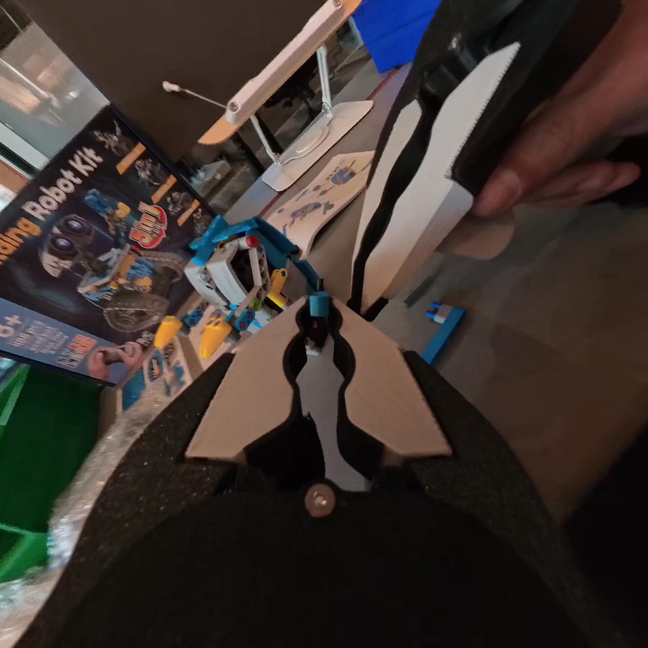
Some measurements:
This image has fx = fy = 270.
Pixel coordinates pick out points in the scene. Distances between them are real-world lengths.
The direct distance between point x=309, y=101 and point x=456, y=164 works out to 2.991 meters.
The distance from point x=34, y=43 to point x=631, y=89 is 4.537 meters.
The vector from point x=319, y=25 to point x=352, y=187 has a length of 0.218 meters.
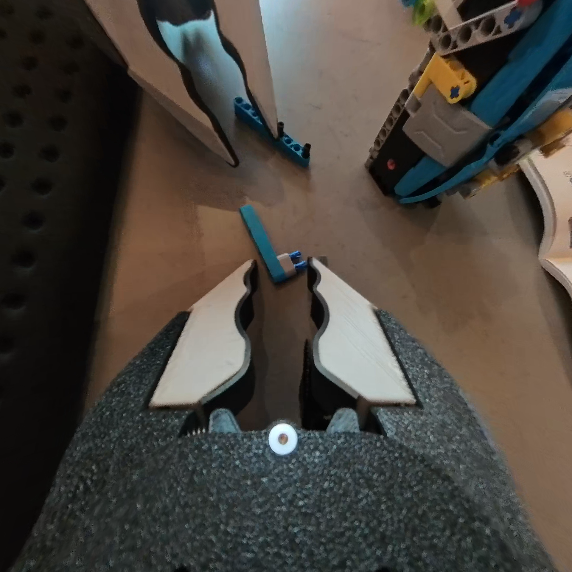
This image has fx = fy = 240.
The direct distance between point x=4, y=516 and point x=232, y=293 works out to 0.138 meters.
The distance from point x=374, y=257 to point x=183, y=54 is 0.217 meters.
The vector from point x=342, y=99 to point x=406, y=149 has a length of 0.089 meters.
